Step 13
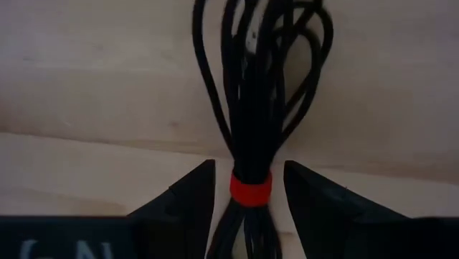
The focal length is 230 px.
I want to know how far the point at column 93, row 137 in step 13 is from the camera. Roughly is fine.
about 15 centimeters
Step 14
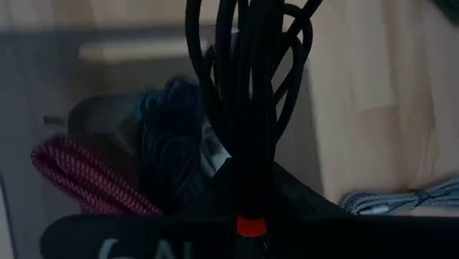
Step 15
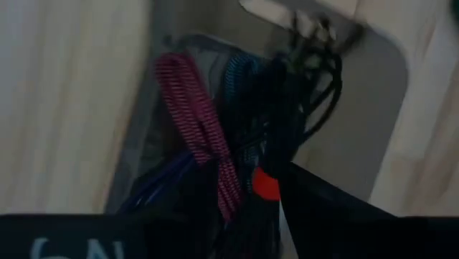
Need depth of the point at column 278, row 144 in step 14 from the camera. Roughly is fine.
about 19 centimeters
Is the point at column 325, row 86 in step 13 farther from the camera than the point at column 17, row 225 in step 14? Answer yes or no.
no
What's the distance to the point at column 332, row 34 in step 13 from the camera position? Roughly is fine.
about 10 centimeters
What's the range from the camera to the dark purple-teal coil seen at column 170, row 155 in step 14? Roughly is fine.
about 16 centimeters
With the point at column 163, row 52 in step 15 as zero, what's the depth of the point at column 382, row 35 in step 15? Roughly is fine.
about 4 centimeters
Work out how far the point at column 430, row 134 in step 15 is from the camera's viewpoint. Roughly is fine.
about 24 centimeters
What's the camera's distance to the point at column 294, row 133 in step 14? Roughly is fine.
about 20 centimeters
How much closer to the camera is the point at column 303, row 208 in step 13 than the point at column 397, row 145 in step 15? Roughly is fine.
15 centimeters
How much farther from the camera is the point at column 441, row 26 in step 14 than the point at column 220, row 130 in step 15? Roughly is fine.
10 centimeters
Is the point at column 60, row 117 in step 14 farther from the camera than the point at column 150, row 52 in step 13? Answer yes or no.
yes
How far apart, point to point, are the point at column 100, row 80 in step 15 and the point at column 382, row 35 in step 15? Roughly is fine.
about 24 centimeters
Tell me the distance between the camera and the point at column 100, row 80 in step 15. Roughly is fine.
about 16 centimeters
